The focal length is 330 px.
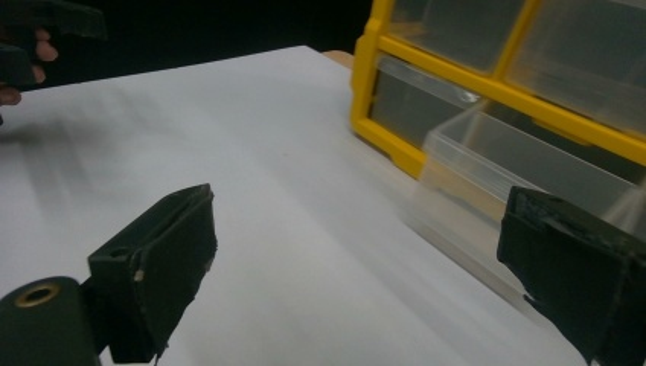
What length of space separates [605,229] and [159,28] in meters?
0.609

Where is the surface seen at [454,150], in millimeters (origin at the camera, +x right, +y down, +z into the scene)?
(86, -21, 216)

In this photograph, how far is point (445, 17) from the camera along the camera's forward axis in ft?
0.926

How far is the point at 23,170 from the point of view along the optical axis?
0.987 feet

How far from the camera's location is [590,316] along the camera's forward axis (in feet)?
0.206

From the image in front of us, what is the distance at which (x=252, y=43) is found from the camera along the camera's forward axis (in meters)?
0.641

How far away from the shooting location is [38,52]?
0.285 metres

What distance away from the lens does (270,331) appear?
21.5 cm

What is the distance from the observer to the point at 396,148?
359mm

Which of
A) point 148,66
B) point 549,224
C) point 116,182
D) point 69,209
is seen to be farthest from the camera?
point 148,66

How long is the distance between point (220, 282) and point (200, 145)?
174mm

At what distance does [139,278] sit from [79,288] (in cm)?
1.1

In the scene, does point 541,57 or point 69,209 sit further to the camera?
point 69,209

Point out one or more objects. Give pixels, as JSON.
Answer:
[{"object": "pulled-out clear drawer", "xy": [526, 166]}]

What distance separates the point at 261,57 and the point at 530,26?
426 millimetres

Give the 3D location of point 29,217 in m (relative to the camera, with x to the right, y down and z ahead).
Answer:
(-0.234, 0.028, 0.262)

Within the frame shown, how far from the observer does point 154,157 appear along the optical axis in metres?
0.334
